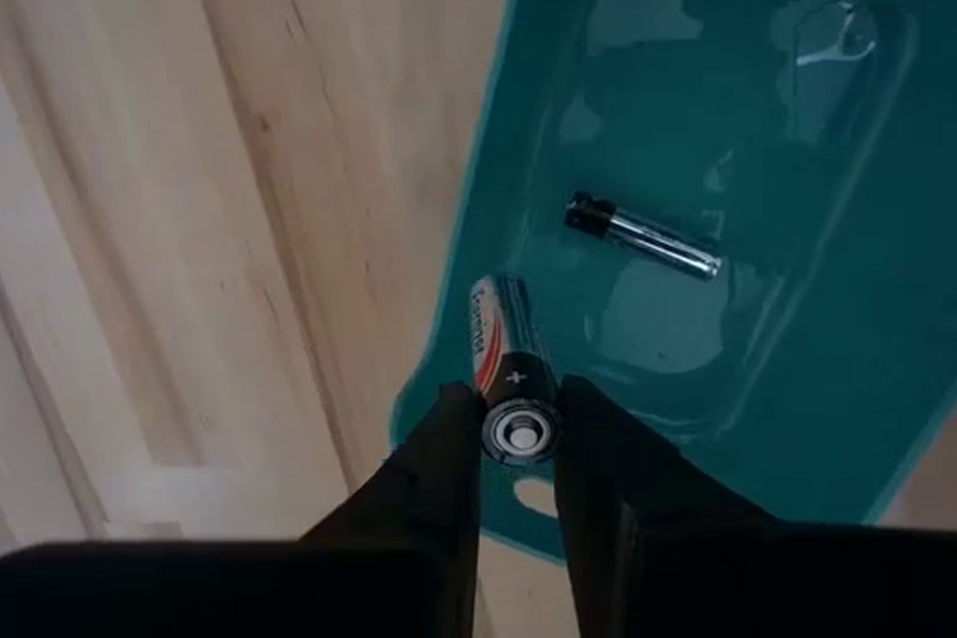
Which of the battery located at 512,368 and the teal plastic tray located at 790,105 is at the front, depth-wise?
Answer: battery
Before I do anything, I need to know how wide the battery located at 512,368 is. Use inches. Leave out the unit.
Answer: 0.5
